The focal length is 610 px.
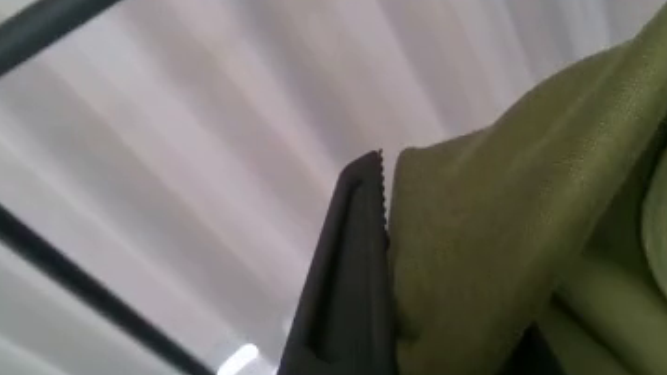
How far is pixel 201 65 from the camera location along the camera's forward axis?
1.07 meters

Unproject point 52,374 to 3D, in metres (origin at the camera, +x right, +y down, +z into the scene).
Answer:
(-0.663, 0.444, 1.429)

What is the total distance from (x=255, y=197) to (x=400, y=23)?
0.47 m

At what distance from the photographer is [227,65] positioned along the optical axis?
1078mm

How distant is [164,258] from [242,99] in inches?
16.11

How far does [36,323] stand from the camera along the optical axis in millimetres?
1341

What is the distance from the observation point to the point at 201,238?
1.31m

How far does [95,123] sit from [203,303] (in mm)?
514

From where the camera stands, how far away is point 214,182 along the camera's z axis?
1.23 metres

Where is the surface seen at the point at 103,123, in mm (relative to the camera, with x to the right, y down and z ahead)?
(-413, -116, 1090)

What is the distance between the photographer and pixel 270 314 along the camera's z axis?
4.917 ft

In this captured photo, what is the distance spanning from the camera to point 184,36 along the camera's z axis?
1028mm

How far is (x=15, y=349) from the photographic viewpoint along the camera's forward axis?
1.35 metres

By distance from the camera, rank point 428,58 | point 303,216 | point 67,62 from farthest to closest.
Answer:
point 303,216 > point 428,58 > point 67,62

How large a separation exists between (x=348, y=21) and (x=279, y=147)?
29.0 centimetres

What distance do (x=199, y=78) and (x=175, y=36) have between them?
9.0 cm

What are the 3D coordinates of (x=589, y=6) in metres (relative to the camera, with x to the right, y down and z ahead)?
(0.507, -0.357, 1.166)

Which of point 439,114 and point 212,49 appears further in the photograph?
point 439,114

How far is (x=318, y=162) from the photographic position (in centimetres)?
125.7

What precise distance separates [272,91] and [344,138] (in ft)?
0.64

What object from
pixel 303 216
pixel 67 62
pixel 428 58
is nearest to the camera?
pixel 67 62

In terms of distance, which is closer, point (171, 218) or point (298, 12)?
point (298, 12)
